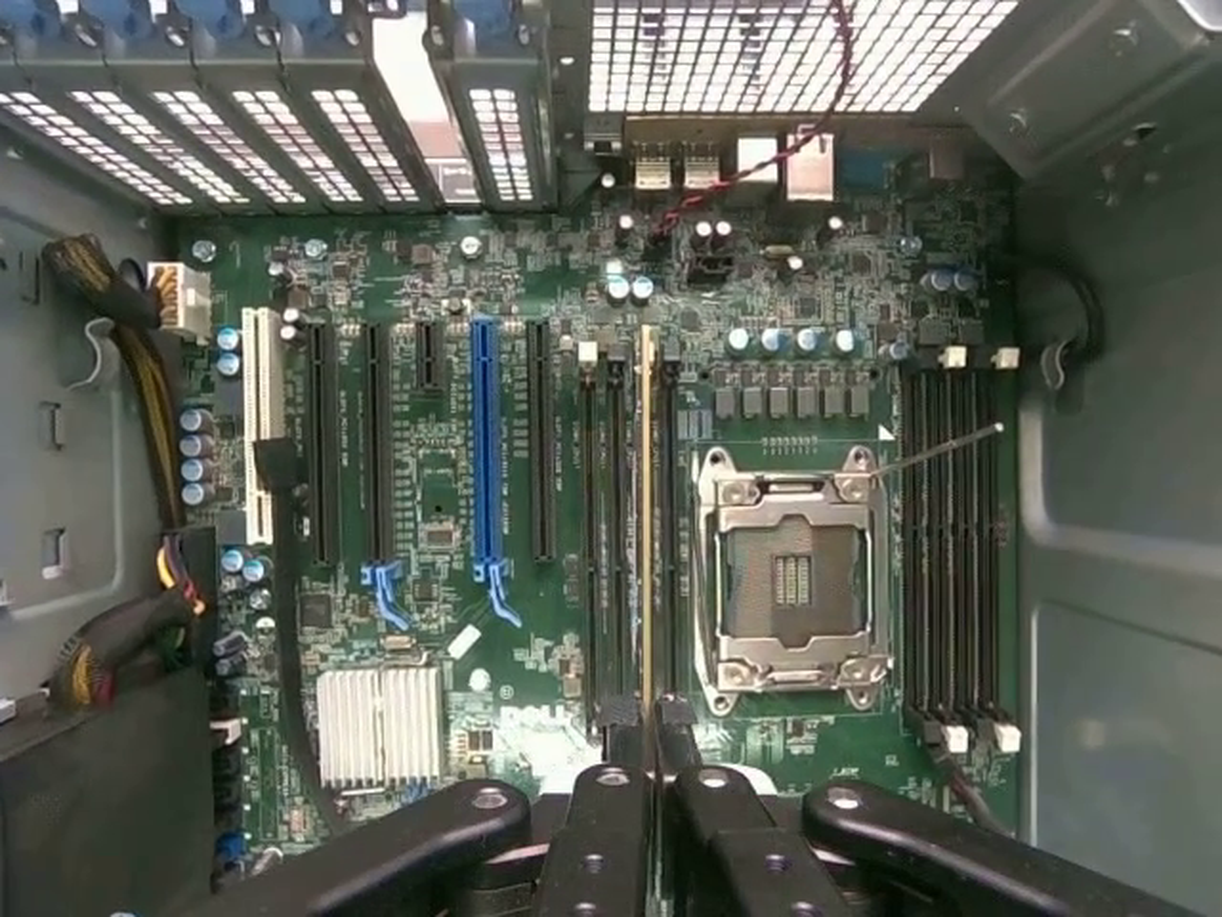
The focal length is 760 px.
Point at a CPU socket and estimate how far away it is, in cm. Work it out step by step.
Location: (791, 610)
Edge pixels: (786, 472), (794, 689)
Span in the image = √((794 − 786)² + (689 − 472)²) = 217 px
Actual span ≈ 8.3 cm
Distance = focal length × actual span / span in the image = 760 × 8.3 / 217 = 29.1 cm
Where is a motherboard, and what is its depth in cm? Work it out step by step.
Location: (600, 440)
Edge pixels: (212, 525), (1015, 489)
Span in the image = √((1015 − 212)² + (525 − 489)²) = 804 px
Actual span ≈ 30.9 cm
Distance = focal length × actual span / span in the image = 760 × 30.9 / 804 = 29.2 cm
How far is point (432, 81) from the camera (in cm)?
18.9
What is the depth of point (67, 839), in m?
0.188
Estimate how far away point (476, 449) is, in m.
0.277
